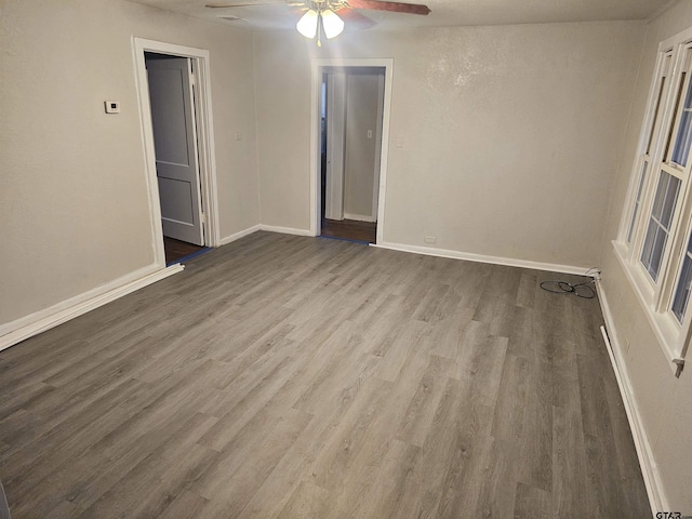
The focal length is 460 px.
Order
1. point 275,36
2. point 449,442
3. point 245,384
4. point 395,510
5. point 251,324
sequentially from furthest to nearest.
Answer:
point 275,36 > point 251,324 > point 245,384 > point 449,442 > point 395,510

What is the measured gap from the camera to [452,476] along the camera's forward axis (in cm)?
221

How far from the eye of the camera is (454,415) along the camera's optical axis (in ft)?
8.67

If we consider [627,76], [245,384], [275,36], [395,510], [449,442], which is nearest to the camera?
[395,510]

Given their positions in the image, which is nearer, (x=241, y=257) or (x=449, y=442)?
(x=449, y=442)

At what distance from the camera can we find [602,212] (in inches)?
185

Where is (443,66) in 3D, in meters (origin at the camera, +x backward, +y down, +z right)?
(-4.85, -2.03, 1.03)

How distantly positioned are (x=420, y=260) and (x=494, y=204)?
101cm

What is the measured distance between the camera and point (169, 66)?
498cm

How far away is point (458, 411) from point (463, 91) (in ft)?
11.4

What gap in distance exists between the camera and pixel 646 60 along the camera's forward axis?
157 inches

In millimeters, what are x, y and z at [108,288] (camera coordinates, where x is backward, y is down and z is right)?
(-4074, 254, -2101)

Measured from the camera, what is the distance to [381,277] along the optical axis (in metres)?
4.72

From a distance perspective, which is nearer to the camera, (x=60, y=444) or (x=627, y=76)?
(x=60, y=444)

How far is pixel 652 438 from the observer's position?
2.28 m

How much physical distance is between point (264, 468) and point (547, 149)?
4.10 metres

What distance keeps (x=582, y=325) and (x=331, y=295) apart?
2.13m

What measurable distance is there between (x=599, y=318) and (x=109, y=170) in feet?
14.3

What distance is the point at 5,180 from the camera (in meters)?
3.15

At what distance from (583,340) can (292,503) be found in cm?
258

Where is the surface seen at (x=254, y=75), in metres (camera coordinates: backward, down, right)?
(-5.66, -2.27, -1.12)

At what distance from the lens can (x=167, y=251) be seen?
5.31 metres

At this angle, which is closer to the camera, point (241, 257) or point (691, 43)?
point (691, 43)
